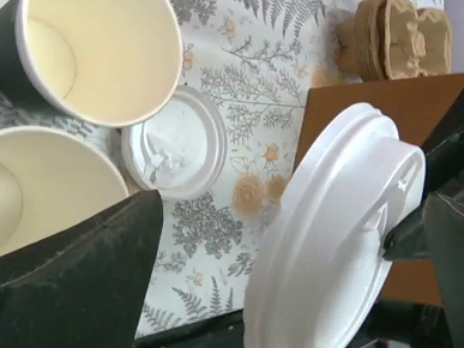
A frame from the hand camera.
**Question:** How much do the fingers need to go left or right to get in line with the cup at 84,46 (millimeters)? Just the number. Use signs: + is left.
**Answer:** +140

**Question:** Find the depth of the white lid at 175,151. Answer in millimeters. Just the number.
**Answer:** 371

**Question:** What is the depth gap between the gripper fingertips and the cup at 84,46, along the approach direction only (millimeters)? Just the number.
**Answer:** 165

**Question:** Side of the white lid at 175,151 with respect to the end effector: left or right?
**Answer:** left

